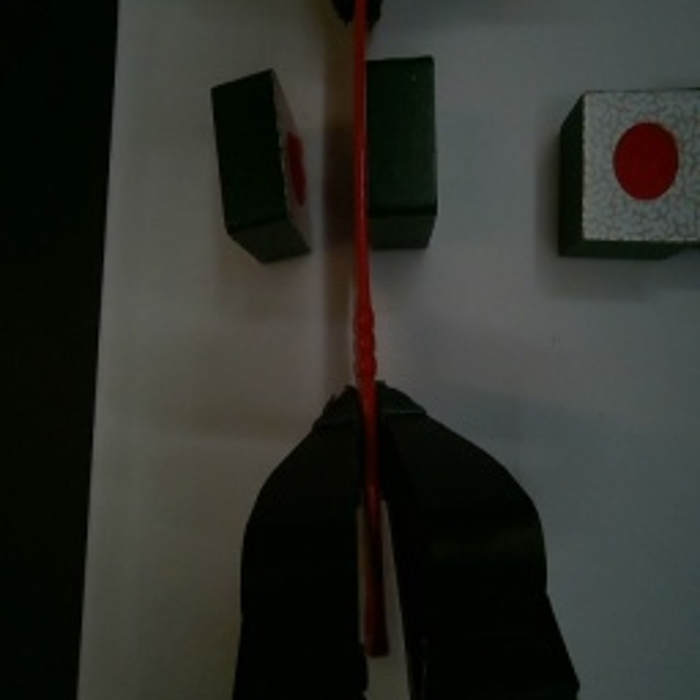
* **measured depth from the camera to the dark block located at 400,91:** 11 centimeters
